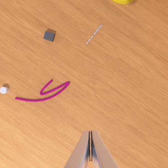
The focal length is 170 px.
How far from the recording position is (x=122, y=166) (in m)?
0.423

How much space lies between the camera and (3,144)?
0.437 meters

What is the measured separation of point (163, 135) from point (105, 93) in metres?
0.184

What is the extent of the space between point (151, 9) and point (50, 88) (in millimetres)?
326

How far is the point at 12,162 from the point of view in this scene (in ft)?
1.435

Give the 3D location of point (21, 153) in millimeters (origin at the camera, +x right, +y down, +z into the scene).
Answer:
(-160, 181, 436)

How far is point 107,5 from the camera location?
41.5 centimetres

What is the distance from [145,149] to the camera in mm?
419

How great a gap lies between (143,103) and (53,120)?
23.7 centimetres

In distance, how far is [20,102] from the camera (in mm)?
433

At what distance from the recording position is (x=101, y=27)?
0.417 meters

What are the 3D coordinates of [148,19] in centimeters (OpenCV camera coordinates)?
(16.5, -16.4, 41.0)

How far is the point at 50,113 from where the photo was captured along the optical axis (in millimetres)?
429

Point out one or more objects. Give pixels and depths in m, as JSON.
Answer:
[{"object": "cap", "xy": [3, 90], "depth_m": 0.422}, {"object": "block", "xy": [49, 36], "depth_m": 0.413}]
